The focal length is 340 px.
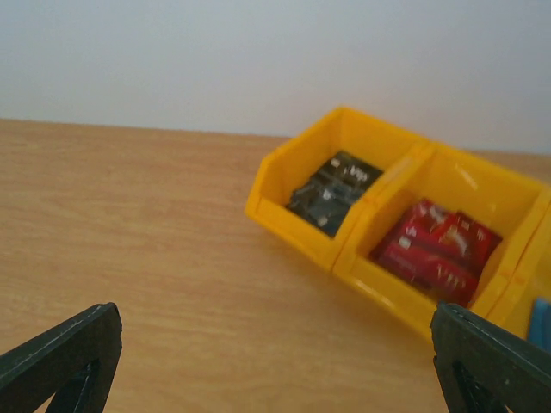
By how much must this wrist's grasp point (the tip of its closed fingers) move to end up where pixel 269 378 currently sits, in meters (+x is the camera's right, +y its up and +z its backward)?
(-0.004, -0.114, -0.190)

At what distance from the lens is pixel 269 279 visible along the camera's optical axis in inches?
13.81

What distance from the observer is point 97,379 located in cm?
8.4

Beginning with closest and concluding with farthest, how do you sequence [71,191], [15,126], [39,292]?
[39,292], [71,191], [15,126]

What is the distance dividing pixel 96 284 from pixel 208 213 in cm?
14.5

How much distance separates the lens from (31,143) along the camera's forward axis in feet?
1.820

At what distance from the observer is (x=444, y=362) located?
0.088 meters

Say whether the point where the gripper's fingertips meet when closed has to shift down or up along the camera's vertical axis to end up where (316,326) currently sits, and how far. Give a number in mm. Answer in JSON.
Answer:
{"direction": "down", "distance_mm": 80}

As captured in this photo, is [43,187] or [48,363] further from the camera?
[43,187]

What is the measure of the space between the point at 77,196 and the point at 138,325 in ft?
0.752

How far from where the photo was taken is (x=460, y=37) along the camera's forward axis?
1.226 ft

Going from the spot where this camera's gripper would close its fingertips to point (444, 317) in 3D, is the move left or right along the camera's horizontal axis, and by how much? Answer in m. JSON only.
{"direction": "right", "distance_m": 0.044}

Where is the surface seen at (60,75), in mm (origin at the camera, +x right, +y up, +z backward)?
(-330, 200, -520)

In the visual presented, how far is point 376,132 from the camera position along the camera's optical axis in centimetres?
40.1

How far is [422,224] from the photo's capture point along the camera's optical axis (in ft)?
1.184

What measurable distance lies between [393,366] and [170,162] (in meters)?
0.383

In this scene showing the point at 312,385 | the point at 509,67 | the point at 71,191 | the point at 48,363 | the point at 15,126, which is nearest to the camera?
the point at 48,363

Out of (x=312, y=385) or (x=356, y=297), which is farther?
(x=356, y=297)

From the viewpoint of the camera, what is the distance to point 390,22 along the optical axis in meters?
0.378

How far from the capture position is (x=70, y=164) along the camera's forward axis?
1.664ft

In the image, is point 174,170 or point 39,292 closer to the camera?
point 39,292

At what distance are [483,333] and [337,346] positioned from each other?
0.247m

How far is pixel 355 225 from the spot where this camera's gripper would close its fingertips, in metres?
0.222

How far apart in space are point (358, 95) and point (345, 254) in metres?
0.240

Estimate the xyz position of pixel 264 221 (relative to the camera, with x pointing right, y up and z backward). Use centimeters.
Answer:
(-0.9, -1.9, -36.4)

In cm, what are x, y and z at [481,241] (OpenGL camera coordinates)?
(21.8, -3.9, -35.1)

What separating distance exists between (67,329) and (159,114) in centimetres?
51.0
